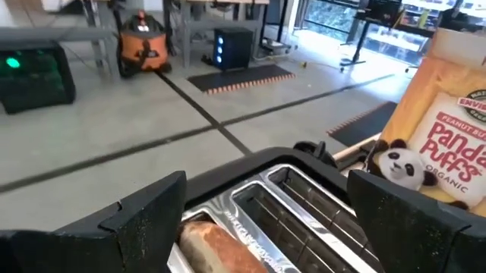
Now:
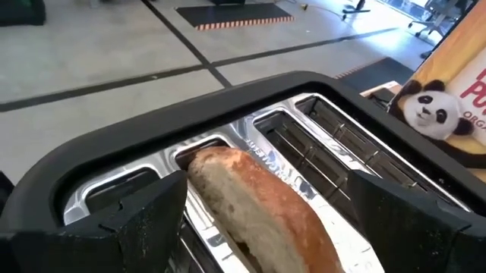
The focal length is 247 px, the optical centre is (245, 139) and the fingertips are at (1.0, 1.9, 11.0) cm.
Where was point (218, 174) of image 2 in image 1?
[198, 242]
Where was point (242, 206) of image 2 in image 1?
[215, 266]
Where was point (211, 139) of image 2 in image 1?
[198, 212]
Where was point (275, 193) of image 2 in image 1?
[234, 255]
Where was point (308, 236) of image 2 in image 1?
out of view
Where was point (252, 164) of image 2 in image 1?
[218, 234]
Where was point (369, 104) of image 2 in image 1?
[332, 170]
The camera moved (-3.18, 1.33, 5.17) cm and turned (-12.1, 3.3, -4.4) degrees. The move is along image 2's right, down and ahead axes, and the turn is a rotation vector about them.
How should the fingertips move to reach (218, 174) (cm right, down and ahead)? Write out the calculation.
Match in image 1: (198, 242)
Lens distortion: small
Corrected for the turn = (198, 242) rotated by (12.1, -3.3, 4.4) degrees = (181, 182)
Disparity in x = 181 - 218 = -37 px
Pixels from centre = 181 - 245 = -64 px
Depth = (focal length · move right - pixels from centre · move ahead) / disparity = (247 · (-3.18) - (-64) · 5.17) / (-37) = (-785.46 - (-330.88)) / (-37) = -454.58 / (-37) = 12.3 cm
Right of the camera = (x - centre x) · depth / focal length = (218 - 245) · 12.3 / 247 = -1.3 cm
Down from the camera = (y - centre y) · depth / focal length = (174 - 139) · 12.3 / 247 = 1.7 cm
From the fingertips = (right, down, depth) - fingertips = (-1.3, 1.7, 12.3) - (1.0, 1.9, 11.0) = (-2.3, -0.2, 1.3) cm
Between the fingers? maybe
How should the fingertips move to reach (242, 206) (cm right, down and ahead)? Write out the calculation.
Match in image 1: (215, 266)
Lens distortion: small
Corrected for the turn = (215, 266) rotated by (12.1, -3.3, 4.4) degrees = (196, 204)
Disparity in x = 196 - 242 = -46 px
Pixels from centre = 196 - 245 = -49 px
Depth = (focal length · move right - pixels from centre · move ahead) / disparity = (247 · (-3.18) - (-49) · 5.17) / (-46) = (-785.46 - (-253.33)) / (-46) = -532.13 / (-46) = 11.6 cm
Right of the camera = (x - centre x) · depth / focal length = (242 - 245) · 11.6 / 247 = -0.1 cm
Down from the camera = (y - centre y) · depth / focal length = (206 - 139) · 11.6 / 247 = 3.1 cm
From the fingertips = (right, down, depth) - fingertips = (-0.1, 3.1, 11.6) - (1.0, 1.9, 11.0) = (-1.1, 1.2, 0.6) cm
Between the fingers? maybe
